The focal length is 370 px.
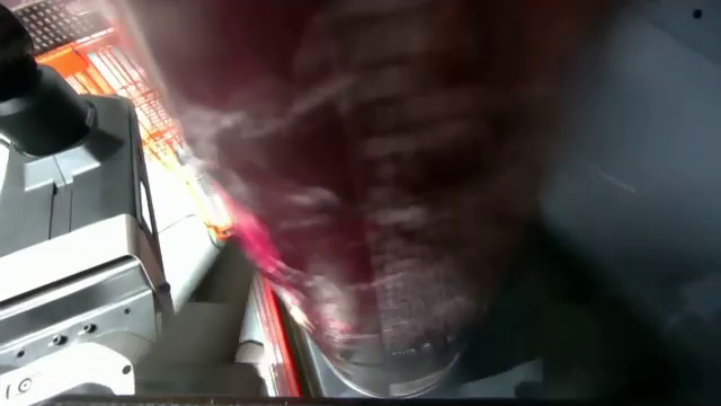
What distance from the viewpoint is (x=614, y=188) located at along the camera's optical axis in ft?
0.574

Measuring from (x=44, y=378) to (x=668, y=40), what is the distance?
49.5 cm

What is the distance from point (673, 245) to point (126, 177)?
462mm

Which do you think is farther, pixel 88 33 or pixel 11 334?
pixel 88 33

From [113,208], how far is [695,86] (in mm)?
471

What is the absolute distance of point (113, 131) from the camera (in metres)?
0.431

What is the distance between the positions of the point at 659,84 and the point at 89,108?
54.0cm

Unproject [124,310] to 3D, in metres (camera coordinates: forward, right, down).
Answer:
(0.342, -0.222, 0.102)

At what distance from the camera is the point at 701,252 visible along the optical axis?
0.509 feet

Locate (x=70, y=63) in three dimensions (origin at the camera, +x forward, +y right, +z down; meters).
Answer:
(0.615, -0.491, -0.233)

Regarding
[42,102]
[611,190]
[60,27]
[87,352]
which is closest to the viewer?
[611,190]

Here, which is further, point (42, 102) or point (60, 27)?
point (60, 27)

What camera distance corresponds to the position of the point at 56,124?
393 millimetres

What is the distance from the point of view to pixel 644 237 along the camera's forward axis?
162 millimetres

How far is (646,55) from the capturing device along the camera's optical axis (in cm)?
20.5

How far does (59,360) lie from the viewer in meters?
0.302

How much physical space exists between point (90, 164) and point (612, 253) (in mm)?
484

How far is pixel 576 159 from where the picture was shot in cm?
18.6

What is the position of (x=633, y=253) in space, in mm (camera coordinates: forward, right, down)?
(160, 119, 22)

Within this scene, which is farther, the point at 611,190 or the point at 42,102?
the point at 42,102

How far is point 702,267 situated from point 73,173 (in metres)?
0.525

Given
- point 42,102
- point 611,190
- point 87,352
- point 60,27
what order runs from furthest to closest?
1. point 60,27
2. point 42,102
3. point 87,352
4. point 611,190

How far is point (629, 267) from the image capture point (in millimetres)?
158
